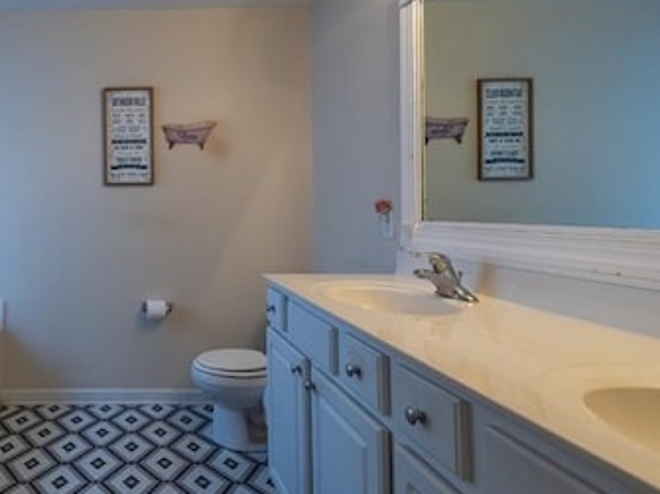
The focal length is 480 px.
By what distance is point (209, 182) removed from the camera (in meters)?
2.69

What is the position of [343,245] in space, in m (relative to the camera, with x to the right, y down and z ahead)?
(0.04, -0.01, 2.42)

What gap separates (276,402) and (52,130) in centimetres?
199

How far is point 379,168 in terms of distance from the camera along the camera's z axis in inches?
82.2

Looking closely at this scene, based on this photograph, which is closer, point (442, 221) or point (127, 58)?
point (442, 221)

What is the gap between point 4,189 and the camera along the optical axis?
94.8 inches

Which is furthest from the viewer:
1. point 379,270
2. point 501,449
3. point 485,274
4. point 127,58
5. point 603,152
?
point 127,58

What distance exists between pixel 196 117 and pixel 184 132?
0.11 meters

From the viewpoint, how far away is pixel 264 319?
2.76m

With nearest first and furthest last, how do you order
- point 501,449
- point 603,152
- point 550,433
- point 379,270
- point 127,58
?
1. point 550,433
2. point 501,449
3. point 603,152
4. point 379,270
5. point 127,58

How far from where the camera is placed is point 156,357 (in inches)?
104

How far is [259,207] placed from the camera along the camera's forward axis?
2765mm

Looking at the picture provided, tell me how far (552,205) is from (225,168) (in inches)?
71.1

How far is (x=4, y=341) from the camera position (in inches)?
95.2

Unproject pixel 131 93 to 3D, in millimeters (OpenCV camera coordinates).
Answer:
(-1136, -868, 2560)

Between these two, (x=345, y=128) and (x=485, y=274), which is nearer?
(x=485, y=274)

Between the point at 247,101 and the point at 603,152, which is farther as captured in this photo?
the point at 247,101

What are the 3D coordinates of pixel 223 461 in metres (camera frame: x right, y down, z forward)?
(-0.49, 0.96, 2.07)

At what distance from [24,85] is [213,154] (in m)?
1.13

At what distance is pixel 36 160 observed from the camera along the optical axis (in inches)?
96.4

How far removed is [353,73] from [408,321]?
1.48m

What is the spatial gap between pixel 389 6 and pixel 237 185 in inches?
47.7

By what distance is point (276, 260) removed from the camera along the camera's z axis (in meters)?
2.80
